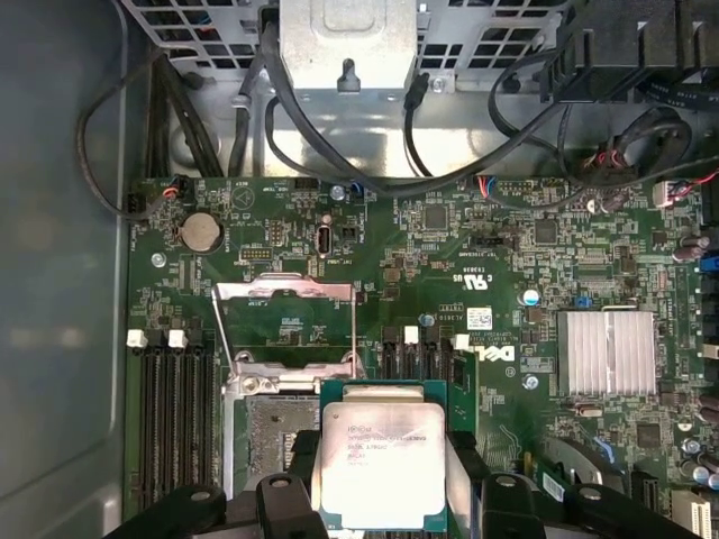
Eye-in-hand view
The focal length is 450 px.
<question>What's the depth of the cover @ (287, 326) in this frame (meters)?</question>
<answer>0.232 m</answer>
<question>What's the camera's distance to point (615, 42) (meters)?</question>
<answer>0.162 m</answer>
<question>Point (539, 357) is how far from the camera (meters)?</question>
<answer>0.231 m</answer>
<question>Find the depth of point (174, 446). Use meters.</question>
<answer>0.229 m</answer>
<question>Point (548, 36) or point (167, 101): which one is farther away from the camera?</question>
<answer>point (167, 101)</answer>
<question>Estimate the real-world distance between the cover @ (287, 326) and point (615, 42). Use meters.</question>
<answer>0.187 m</answer>
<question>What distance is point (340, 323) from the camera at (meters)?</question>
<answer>0.232 m</answer>
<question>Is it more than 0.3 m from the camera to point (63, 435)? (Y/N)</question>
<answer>N</answer>
